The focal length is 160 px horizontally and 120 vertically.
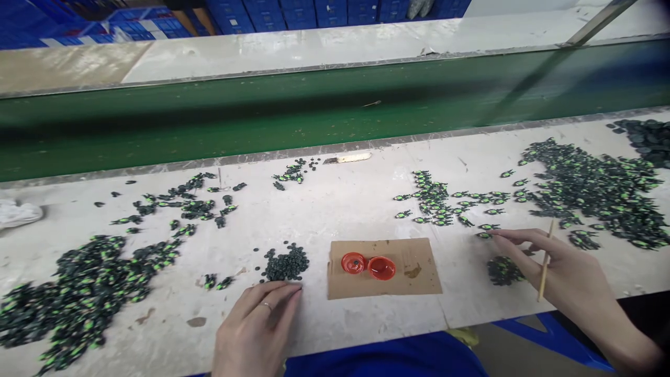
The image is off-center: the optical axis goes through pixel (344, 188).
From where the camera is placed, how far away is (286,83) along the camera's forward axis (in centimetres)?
48.3

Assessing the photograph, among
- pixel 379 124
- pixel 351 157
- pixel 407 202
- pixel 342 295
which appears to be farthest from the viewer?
pixel 379 124

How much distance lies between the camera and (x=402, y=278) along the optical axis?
24.5 centimetres

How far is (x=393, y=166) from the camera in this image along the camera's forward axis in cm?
34.1

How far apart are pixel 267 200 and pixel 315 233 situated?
125 mm

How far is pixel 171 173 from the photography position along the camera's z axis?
34.1 centimetres

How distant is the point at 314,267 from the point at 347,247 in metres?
0.066

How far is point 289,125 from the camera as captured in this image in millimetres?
408

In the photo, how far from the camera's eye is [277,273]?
9.85 inches

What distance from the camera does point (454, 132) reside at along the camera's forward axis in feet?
1.261

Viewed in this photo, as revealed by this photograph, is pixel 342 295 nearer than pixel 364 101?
Yes

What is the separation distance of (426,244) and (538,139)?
42.3 centimetres

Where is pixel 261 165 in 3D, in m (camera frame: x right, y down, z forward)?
(-0.176, -0.064, 0.345)

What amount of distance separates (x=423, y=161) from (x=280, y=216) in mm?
324

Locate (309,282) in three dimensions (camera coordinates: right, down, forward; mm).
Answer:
(-54, 192, 250)

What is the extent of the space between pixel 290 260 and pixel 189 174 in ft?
1.027

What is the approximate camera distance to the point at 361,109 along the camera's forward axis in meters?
0.439

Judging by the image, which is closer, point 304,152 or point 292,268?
point 292,268

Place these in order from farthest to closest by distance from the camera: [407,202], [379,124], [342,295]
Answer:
1. [379,124]
2. [407,202]
3. [342,295]

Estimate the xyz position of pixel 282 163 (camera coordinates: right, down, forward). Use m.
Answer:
(-0.131, -0.072, 0.347)

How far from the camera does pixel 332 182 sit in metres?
0.328

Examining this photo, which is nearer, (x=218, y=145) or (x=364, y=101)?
(x=218, y=145)

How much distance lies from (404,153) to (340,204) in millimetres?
206
